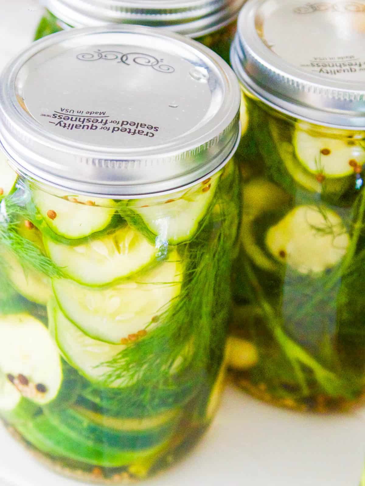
is the camera less than 60 centimetres away from the cucumber slice at (76, 444)
Write 1 for yes and 0 for no.
1
Guess how far the point at (360, 311) is from the lens.
Around 36.1 centimetres
What distance separates the fresh dill sprig at (188, 312) from the embossed scroll design on lid at (127, 59)?
Around 9.9 centimetres
